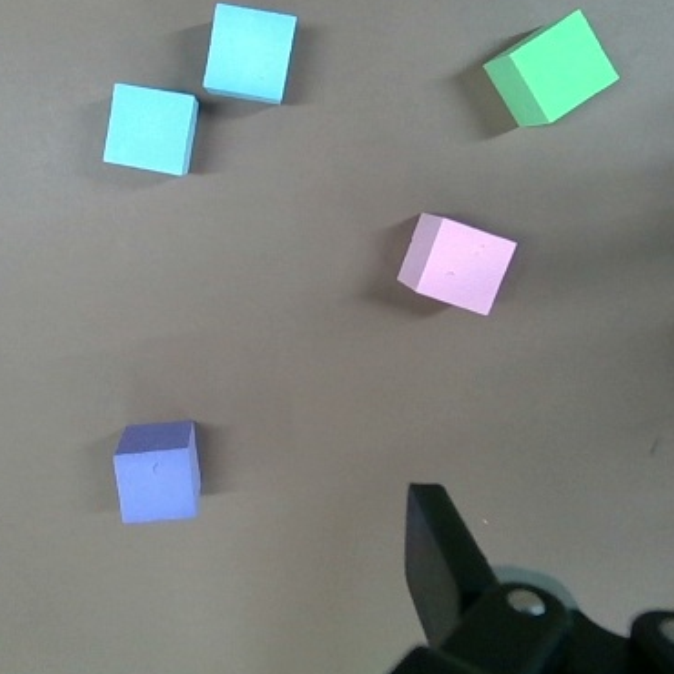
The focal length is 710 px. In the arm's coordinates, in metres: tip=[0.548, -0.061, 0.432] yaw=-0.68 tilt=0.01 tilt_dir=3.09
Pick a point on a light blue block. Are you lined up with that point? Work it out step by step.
Light blue block: pixel (250, 44)
Where the gripper would land: (236, 281)
Error right in the image ~ 0.015 m
Error up in the image ~ 0.183 m
Image right, in the arm's axes = (cos(yaw), sin(yaw)) = (cos(-0.68), sin(-0.68)) = (0.778, -0.629)
Image up, in the arm's axes = (-sin(yaw), cos(yaw)) = (0.629, 0.778)
Move = error right * image right + error up * image up = 0.015 * (0.778, -0.629) + 0.183 * (0.629, 0.778) = (0.127, 0.133) m
Target = tip + move = (0.548, -0.061) + (0.127, 0.133) = (0.675, 0.072) m
Length of the move = sqrt(0.127**2 + 0.133**2) = 0.184 m
Lined up (within 0.02 m)? 0.184 >= 0.02, so no
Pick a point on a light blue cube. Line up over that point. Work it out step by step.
Light blue cube: pixel (157, 469)
Where the gripper would land: (236, 281)
Error right in the image ~ -0.064 m
Error up in the image ~ -0.142 m
Image right, in the arm's axes = (cos(yaw), sin(yaw)) = (cos(-0.68), sin(-0.68)) = (0.778, -0.629)
Image up, in the arm's axes = (-sin(yaw), cos(yaw)) = (0.629, 0.778)
Move = error right * image right + error up * image up = -0.064 * (0.778, -0.629) + (-0.142) * (0.629, 0.778) = (-0.139, -0.070) m
Target = tip + move = (0.548, -0.061) + (-0.139, -0.070) = (0.409, -0.131) m
Length of the move = sqrt((-0.139)**2 + (-0.070)**2) = 0.156 m
Lined up before the move (within 0.02 m)? 0.156 >= 0.02, so no
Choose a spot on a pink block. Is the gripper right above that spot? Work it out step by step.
Pink block: pixel (458, 263)
Where the gripper would land: (236, 281)
Error right in the image ~ 0.169 m
Error up in the image ~ 0.020 m
Image right, in the arm's axes = (cos(yaw), sin(yaw)) = (cos(-0.68), sin(-0.68)) = (0.778, -0.629)
Image up, in the arm's axes = (-sin(yaw), cos(yaw)) = (0.629, 0.778)
Move = error right * image right + error up * image up = 0.169 * (0.778, -0.629) + 0.020 * (0.629, 0.778) = (0.144, -0.091) m
Target = tip + move = (0.548, -0.061) + (0.144, -0.091) = (0.692, -0.152) m
Length of the move = sqrt(0.144**2 + (-0.091)**2) = 0.170 m
Lined up (within 0.02 m)? 0.170 >= 0.02, so no
